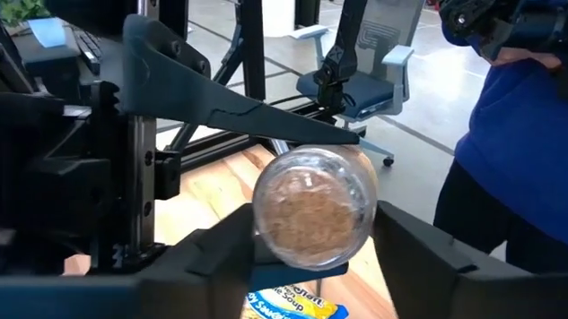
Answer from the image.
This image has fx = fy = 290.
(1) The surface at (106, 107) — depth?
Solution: 10.2 centimetres
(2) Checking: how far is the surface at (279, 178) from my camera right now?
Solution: 8.9 centimetres
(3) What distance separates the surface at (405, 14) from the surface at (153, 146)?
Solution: 181.4 centimetres
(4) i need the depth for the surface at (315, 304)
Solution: 33.3 centimetres
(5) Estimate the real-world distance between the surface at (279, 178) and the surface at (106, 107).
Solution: 6.7 centimetres
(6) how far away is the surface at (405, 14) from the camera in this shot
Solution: 158.5 centimetres
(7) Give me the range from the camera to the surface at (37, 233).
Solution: 9.2 centimetres
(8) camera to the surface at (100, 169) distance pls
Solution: 9.8 centimetres
